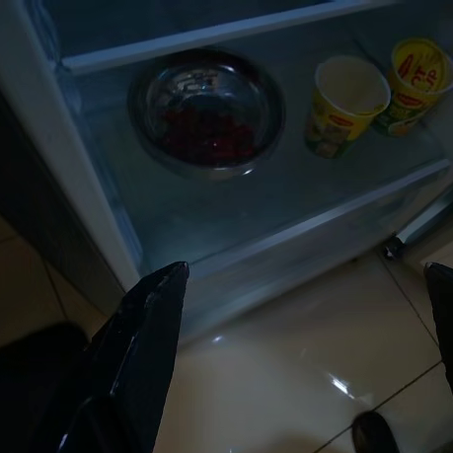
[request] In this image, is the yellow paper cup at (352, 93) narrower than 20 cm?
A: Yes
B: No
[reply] A
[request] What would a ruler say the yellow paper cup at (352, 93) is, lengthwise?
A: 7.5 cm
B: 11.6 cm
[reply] B
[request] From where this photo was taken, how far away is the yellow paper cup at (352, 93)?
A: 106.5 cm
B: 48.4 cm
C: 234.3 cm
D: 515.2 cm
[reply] B
